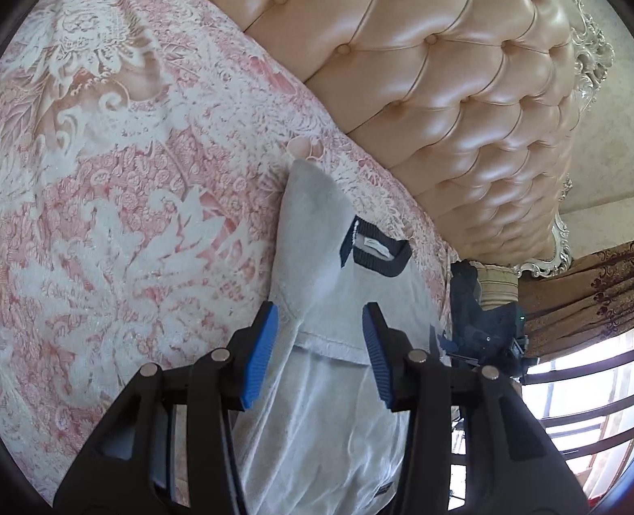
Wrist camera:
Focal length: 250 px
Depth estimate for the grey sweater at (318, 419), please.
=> The depth of the grey sweater at (318, 419) is 18.5 centimetres.
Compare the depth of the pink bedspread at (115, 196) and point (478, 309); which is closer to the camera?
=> From the camera's viewpoint, the closer of the pink bedspread at (115, 196) and point (478, 309) is the pink bedspread at (115, 196).
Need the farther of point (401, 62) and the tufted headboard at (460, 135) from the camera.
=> Measured from the camera, the farther of point (401, 62) and the tufted headboard at (460, 135) is the tufted headboard at (460, 135).
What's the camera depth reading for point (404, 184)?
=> The distance between the camera and point (404, 184) comes out to 54.3 centimetres.
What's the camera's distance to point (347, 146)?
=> By my estimate, point (347, 146) is 37.8 centimetres from the camera.
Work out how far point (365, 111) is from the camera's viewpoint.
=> From where the picture was taken, point (365, 111) is about 36.9 centimetres away.
